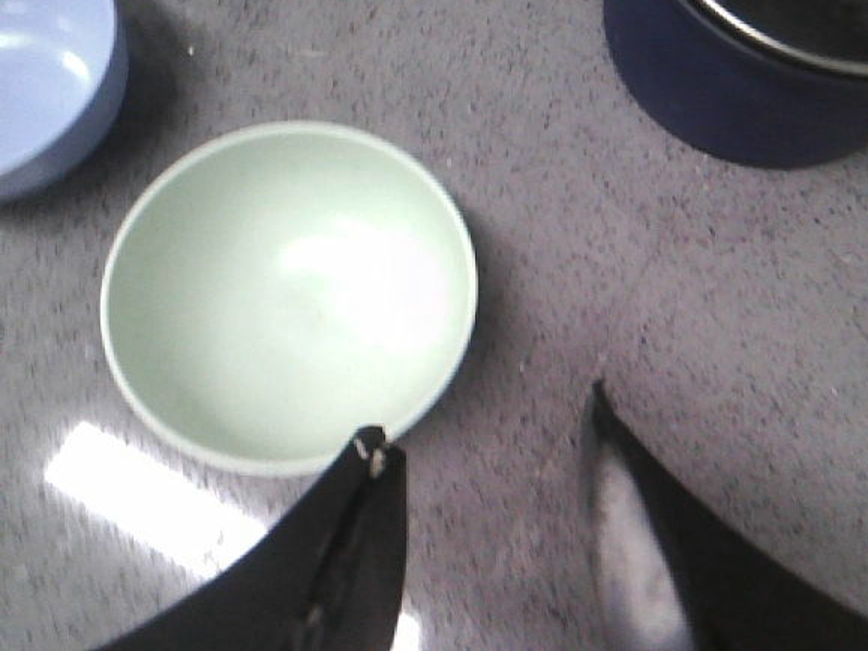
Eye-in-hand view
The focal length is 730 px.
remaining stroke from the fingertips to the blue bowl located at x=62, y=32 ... 26 cm.
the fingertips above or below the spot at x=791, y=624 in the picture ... Above.
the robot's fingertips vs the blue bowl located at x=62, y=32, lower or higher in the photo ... Lower.
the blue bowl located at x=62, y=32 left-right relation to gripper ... Left.
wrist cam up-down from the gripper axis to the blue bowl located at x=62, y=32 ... 6 cm up.
